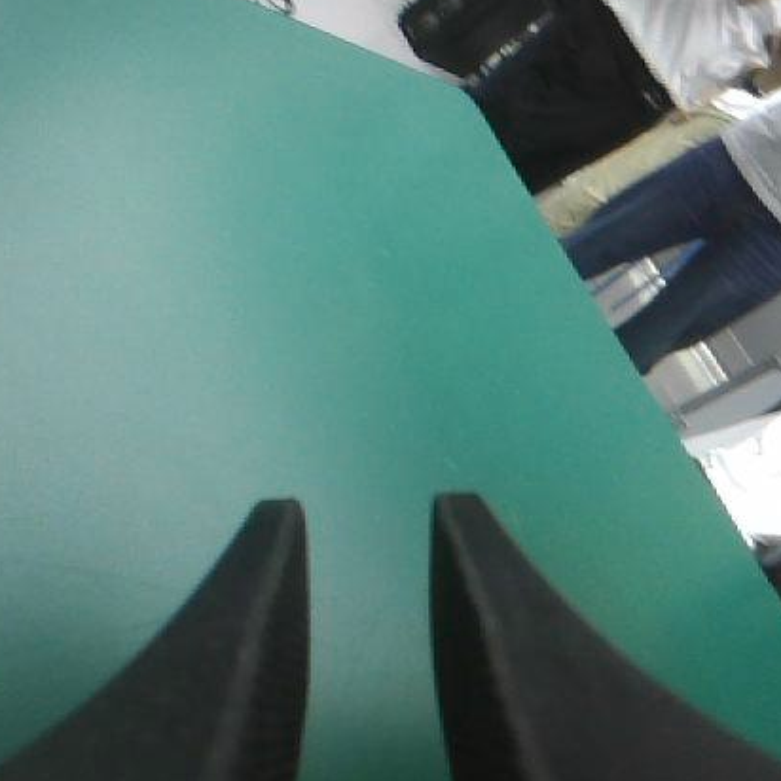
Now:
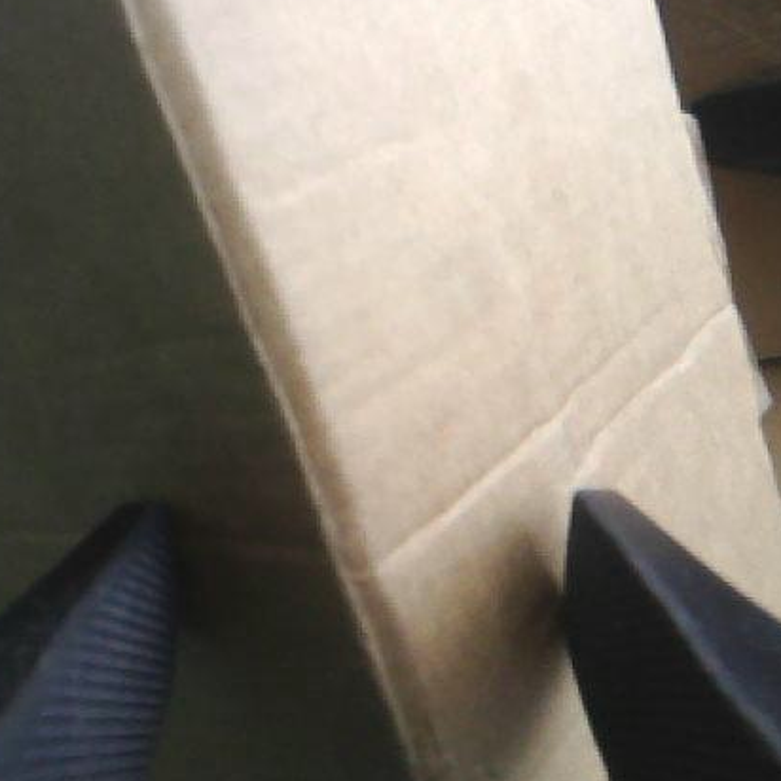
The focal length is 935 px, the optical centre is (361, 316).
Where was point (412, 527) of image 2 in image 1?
out of view
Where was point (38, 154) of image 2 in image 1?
out of view
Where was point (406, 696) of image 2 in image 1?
out of view
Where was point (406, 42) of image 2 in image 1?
out of view
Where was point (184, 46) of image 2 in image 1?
out of view
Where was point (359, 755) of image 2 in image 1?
out of view
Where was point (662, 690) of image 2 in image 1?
on the gripper
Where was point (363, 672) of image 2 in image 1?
out of view
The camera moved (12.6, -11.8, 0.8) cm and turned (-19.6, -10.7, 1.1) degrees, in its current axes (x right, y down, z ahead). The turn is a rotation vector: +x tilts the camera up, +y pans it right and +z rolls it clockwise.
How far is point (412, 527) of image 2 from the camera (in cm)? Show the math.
In image 1: out of view, so can't triangulate
Estimated depth ≈ 10.6 cm
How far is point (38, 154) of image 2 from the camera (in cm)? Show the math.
In image 1: out of view, so can't triangulate
Estimated depth ≈ 10.7 cm
